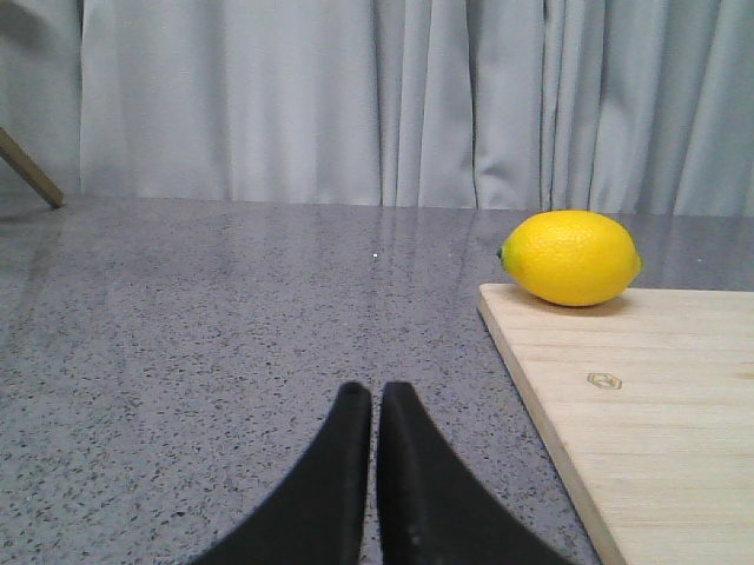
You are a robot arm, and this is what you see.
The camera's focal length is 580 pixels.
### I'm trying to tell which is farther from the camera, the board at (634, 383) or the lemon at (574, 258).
The lemon is the farther one.

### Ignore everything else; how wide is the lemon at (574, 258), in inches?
I'd say 3 inches.

